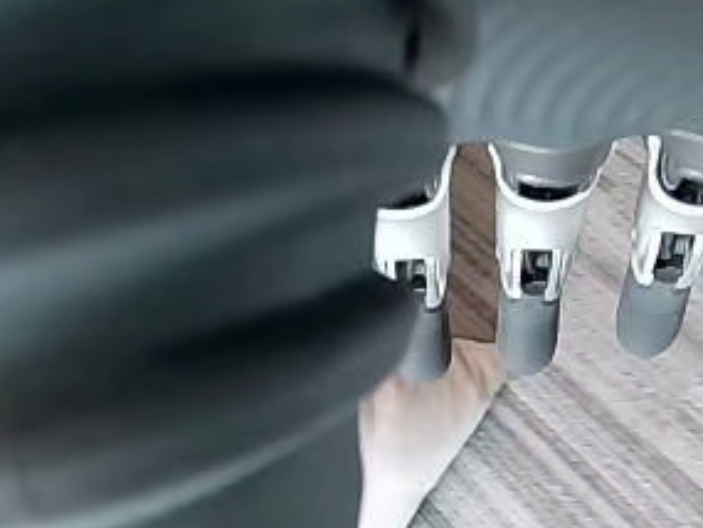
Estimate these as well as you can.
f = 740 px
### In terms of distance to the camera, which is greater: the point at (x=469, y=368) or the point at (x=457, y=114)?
the point at (x=469, y=368)

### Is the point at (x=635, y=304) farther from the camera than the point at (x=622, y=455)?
no

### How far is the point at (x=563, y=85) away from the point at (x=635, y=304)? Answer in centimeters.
9.7 cm

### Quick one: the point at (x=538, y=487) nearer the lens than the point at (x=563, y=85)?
no

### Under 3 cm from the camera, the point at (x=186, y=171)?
no

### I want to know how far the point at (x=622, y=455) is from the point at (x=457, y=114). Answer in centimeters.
54.7 cm

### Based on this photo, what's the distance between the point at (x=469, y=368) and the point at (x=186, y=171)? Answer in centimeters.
63.5 cm

